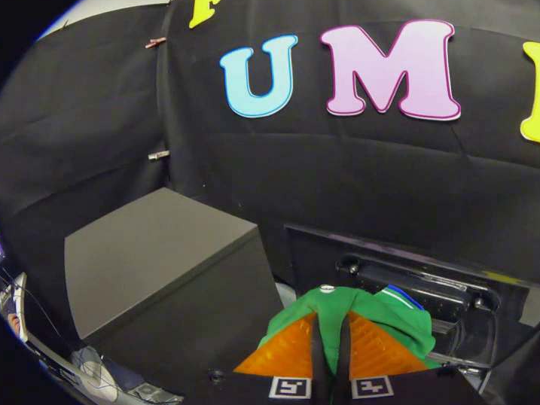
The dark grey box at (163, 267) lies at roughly 31.2 cm from the camera.
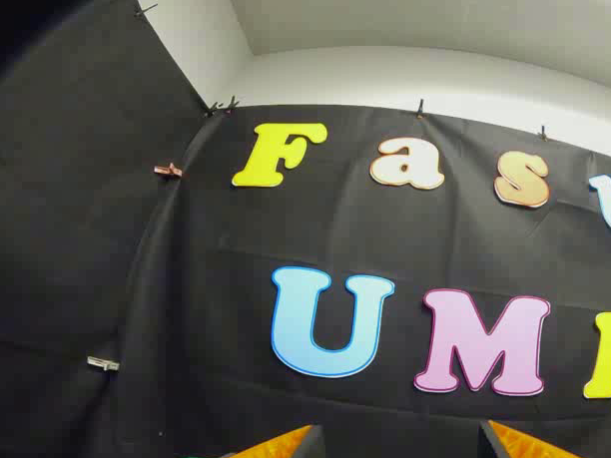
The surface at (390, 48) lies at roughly 162.7 cm from the camera.
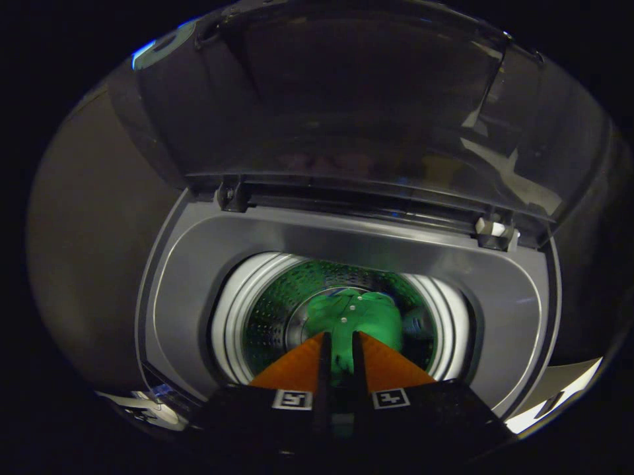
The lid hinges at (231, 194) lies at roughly 17.4 cm from the camera.
